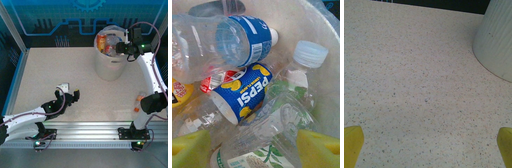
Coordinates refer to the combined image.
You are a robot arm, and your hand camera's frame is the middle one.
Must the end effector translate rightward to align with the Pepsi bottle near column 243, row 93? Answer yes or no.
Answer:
no
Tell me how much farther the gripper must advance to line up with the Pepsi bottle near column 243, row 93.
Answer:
0.078 m
